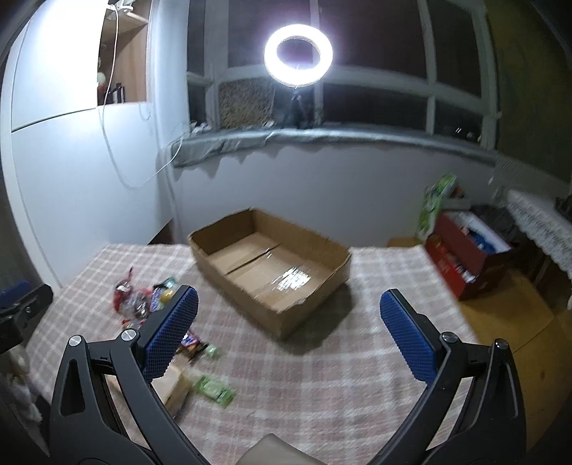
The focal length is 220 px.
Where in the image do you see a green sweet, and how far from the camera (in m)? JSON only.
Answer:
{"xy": [215, 388], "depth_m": 0.193}

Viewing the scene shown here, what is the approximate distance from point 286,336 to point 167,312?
22.2 cm

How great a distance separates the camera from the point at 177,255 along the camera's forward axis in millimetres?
434

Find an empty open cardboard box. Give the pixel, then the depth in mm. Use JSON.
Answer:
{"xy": [272, 268], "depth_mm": 395}

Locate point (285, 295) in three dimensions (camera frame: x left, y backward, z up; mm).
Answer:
(3, -335, -109)

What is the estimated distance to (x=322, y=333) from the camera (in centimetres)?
27.2

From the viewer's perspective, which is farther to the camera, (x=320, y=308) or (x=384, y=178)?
(x=384, y=178)

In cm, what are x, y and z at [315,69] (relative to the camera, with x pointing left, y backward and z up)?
(-11.0, -69.8, 60.8)

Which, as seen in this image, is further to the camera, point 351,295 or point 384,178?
point 384,178

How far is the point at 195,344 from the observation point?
23.3cm

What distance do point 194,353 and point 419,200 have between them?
3.085 ft

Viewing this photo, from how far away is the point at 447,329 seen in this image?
23.5 centimetres

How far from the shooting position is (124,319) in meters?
0.27

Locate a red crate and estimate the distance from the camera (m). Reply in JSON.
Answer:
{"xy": [468, 256], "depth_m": 0.540}

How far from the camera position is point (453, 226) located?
623 millimetres

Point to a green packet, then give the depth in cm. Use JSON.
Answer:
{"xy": [434, 207], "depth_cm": 74.1}

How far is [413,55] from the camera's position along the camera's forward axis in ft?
3.49

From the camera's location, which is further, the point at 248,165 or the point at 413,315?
the point at 248,165

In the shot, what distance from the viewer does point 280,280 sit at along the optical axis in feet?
1.20

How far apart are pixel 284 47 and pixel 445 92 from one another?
1362 mm

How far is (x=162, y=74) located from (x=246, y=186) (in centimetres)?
63.0
